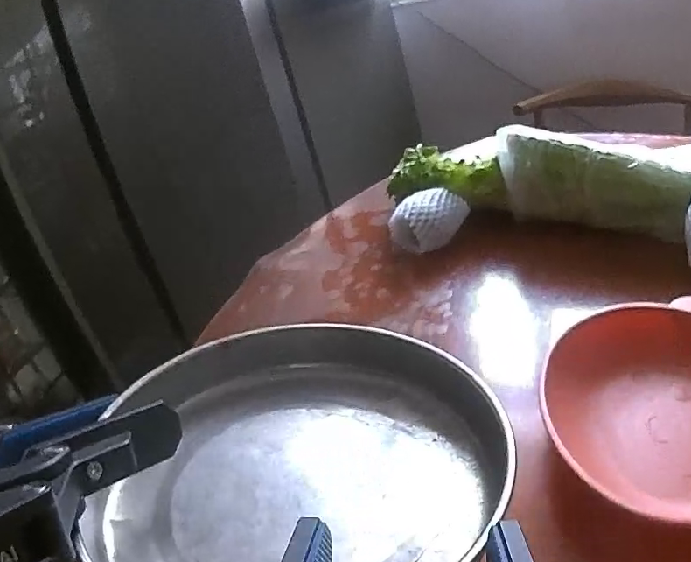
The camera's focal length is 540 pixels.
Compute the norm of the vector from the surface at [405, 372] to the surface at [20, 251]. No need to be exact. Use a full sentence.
The real-world distance between the surface at [405, 372] and the surface at [20, 251] is approximately 64 inches.

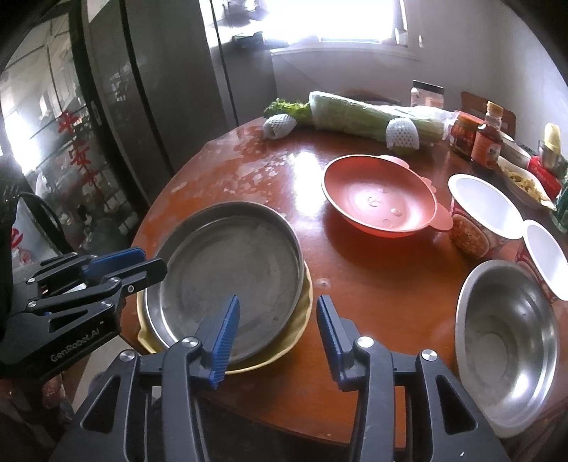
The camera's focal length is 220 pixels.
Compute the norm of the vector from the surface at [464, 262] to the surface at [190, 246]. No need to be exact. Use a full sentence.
The real-world distance between the surface at [464, 262] and the surface at [190, 246] is approximately 11 inches.

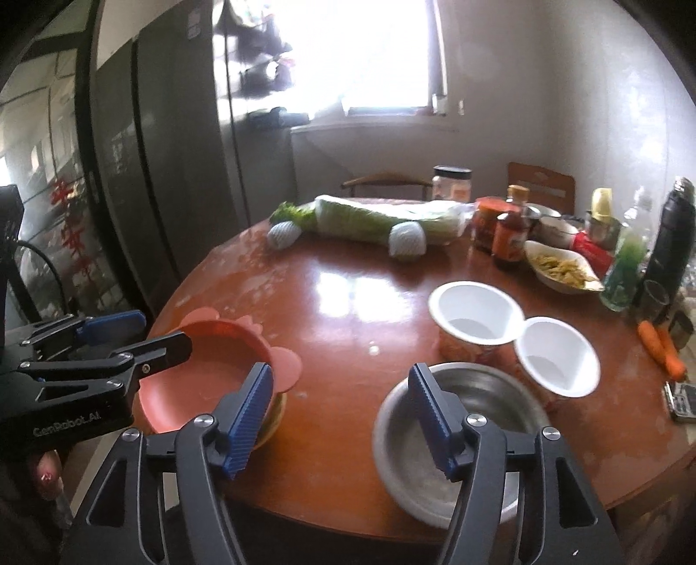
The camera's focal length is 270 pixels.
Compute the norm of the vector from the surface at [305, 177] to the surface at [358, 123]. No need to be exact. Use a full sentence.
The real-world distance between the surface at [305, 177] and the surface at [358, 123] is approximately 17 inches.

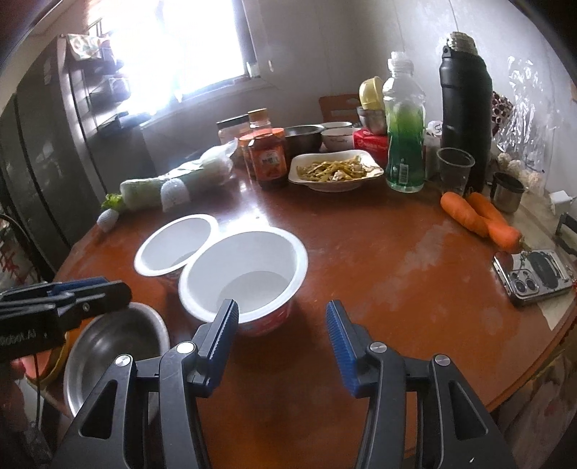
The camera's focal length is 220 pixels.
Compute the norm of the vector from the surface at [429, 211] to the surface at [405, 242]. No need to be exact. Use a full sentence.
The real-world distance between the surface at [429, 211] and the surface at [405, 242] is approximately 4 inches.

